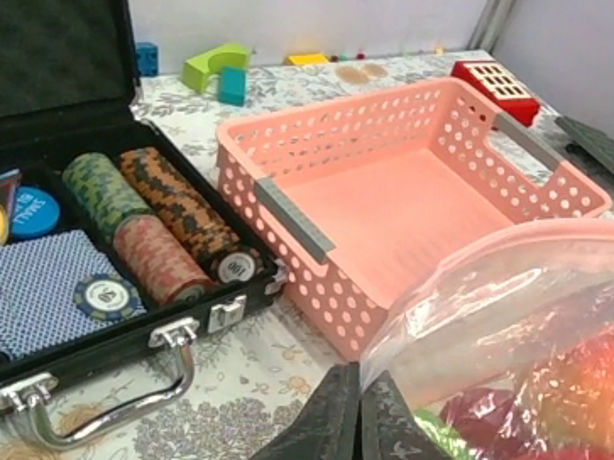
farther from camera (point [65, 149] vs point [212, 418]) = Point [65, 149]
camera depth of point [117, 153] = 602 mm
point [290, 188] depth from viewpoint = 660 mm
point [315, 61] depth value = 875 mm
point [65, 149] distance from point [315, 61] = 378 mm
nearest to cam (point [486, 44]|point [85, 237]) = Point [85, 237]
